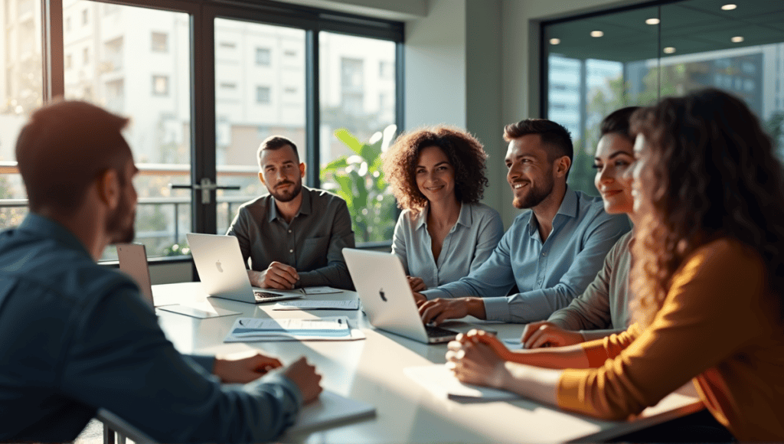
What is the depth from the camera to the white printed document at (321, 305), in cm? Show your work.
Edges: (274, 305), (359, 304)
Actual span across the line of sight ≈ 29.8 cm
Apparent span = √((359 − 274)² + (305 − 304)²) = 85 px
Focal length ≈ 680 px
Depth = focal length × actual span / apparent span = 680 × 29.8 / 85 = 238.4 cm
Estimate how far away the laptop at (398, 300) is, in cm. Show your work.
Edges: (350, 248), (428, 343)
Actual span across the line of sight ≈ 34.3 cm
Apparent span = √((428 − 350)² + (343 − 248)²) = 123 px
Depth = focal length × actual span / apparent span = 680 × 34.3 / 123 = 189.6 cm
